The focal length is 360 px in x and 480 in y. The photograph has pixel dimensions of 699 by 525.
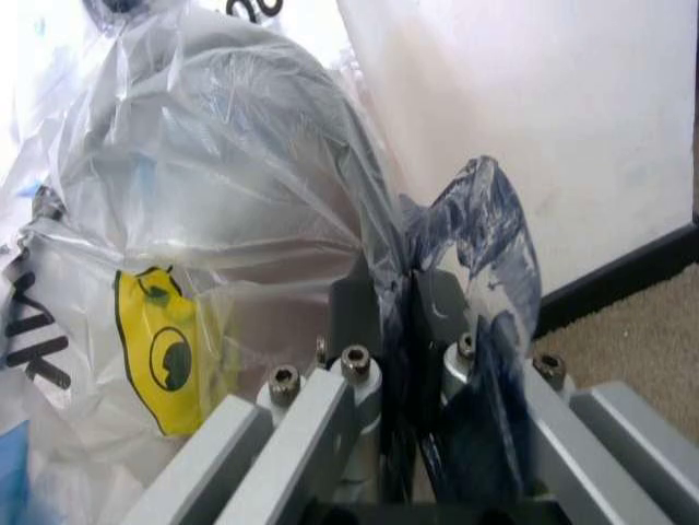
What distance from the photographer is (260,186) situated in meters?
0.14

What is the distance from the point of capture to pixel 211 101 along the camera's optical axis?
136 millimetres

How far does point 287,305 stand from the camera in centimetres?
15.6

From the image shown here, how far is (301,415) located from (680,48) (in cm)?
52.9

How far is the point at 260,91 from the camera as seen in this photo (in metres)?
0.13

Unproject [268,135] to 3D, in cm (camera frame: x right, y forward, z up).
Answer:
(-3.0, 13.5, 3.7)

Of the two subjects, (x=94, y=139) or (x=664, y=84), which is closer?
(x=94, y=139)

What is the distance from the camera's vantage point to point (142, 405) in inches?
6.47

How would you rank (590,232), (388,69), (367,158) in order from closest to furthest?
1. (367,158)
2. (388,69)
3. (590,232)

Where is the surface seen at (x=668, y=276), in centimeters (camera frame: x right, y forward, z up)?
(44.6, 48.2, -1.2)

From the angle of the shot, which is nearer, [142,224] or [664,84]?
[142,224]

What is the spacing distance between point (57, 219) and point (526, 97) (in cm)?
42.9

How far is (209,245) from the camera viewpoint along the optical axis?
0.506 ft

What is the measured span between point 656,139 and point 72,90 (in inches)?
25.30

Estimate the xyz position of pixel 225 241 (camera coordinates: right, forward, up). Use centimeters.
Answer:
(-5.2, 15.3, 0.7)

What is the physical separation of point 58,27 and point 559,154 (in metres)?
0.53

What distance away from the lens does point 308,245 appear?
147 millimetres

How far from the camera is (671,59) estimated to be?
38.8cm

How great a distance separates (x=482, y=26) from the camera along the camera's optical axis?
1.202 ft

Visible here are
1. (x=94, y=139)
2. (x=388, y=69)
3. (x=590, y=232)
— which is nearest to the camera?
(x=94, y=139)

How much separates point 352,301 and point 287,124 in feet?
0.20

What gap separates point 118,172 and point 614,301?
0.59m

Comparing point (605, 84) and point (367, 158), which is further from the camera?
point (605, 84)
